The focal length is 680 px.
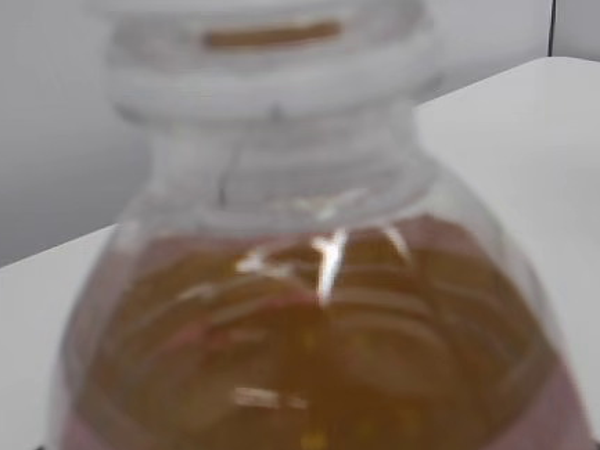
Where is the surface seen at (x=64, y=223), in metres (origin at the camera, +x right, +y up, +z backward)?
(-0.184, 0.001, -0.534)

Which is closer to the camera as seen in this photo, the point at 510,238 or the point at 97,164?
the point at 510,238

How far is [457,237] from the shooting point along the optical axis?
384 millimetres

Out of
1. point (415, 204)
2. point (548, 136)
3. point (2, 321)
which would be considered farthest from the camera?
point (548, 136)

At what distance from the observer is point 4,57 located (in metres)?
0.464

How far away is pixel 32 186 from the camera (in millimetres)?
510

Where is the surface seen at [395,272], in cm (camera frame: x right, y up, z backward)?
(5.0, -2.5, -35.7)

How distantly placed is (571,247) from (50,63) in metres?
0.365

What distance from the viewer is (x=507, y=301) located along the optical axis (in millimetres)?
332

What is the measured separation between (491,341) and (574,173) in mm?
193

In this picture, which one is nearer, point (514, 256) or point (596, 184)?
point (514, 256)

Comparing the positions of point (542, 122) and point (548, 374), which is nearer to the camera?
point (548, 374)

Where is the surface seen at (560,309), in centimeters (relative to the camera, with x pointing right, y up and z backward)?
(12.5, -4.1, -32.9)

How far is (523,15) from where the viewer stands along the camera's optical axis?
703 millimetres

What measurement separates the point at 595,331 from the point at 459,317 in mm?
61

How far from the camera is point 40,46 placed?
18.76 inches

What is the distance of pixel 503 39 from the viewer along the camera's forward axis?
0.700 meters

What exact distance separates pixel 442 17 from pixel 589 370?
0.435 metres

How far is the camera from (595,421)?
0.268 metres

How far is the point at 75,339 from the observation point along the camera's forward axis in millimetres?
340

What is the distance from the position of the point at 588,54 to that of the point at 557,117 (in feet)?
0.657

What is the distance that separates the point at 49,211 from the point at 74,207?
0.75 inches

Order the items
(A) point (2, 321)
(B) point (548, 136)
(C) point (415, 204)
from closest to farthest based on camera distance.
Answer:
(A) point (2, 321) < (C) point (415, 204) < (B) point (548, 136)
